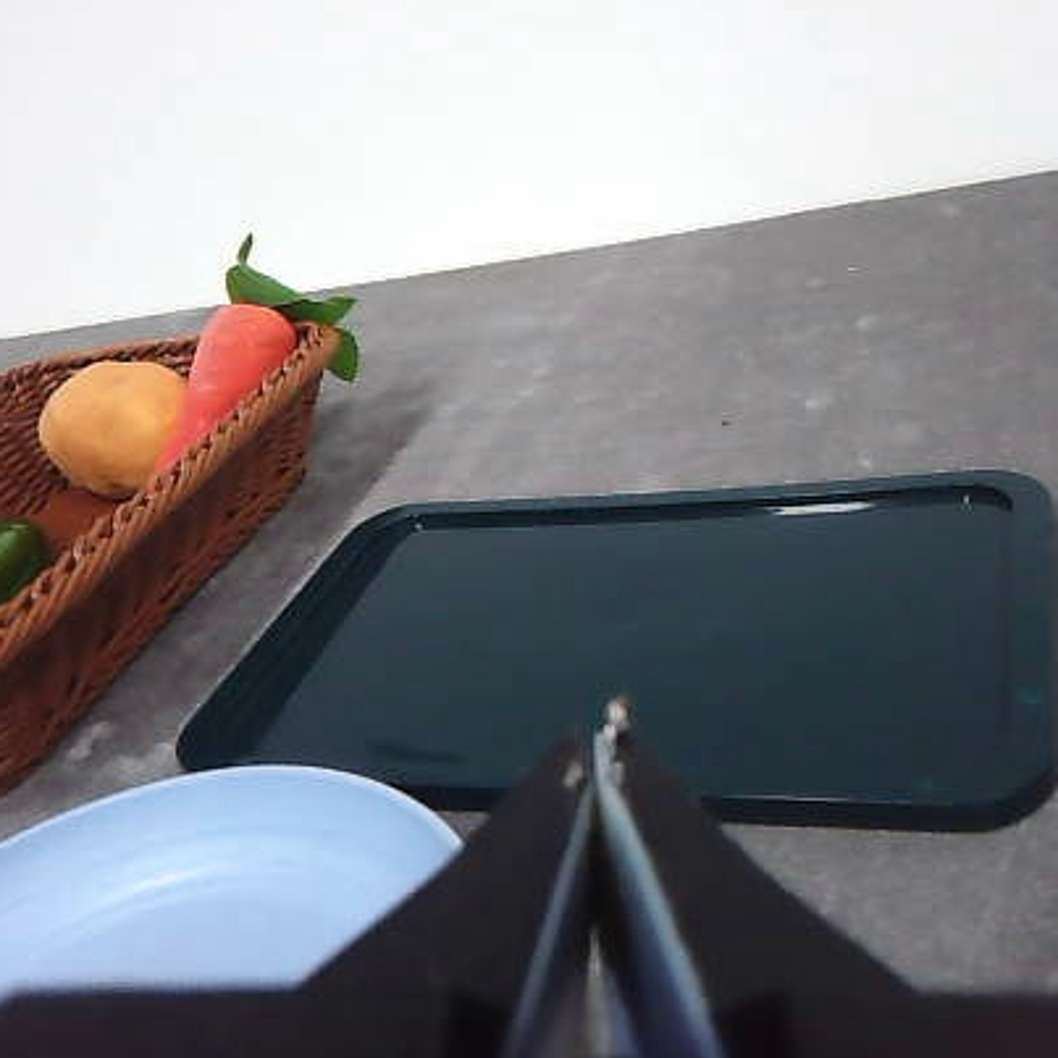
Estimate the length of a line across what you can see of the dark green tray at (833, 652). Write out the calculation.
True span ≈ 26.9 cm
Opposite edges: (250, 651), (1056, 651)
Apparent span = 1056 - 250 = 806 px
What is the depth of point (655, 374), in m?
0.57
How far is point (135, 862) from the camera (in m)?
0.33
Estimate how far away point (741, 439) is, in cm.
49.2
